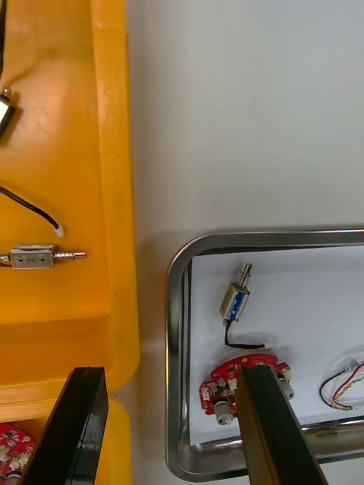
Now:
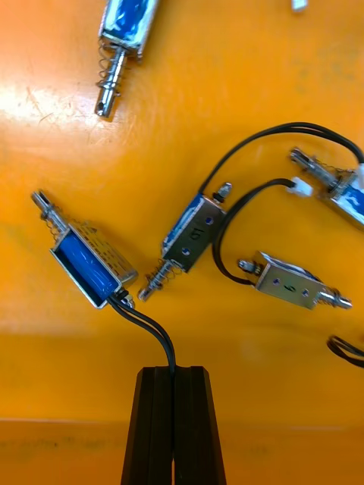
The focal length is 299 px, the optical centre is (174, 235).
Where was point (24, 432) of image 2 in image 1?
out of view
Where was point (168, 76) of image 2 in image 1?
out of view
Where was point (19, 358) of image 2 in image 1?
out of view
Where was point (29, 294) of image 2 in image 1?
out of view
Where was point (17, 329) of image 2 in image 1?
out of view
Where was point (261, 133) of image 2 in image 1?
out of view
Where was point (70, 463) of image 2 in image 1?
out of view
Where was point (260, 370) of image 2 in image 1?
out of view
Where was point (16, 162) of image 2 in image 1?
out of view
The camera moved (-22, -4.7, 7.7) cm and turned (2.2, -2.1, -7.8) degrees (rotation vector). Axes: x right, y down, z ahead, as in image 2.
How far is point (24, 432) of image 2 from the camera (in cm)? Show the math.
Same point in image 1: out of view, so can't triangulate
Estimated depth ~ 14.5 cm
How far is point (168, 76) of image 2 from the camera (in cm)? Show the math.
Same point in image 1: out of view, so can't triangulate
Estimated depth ~ 11.4 cm
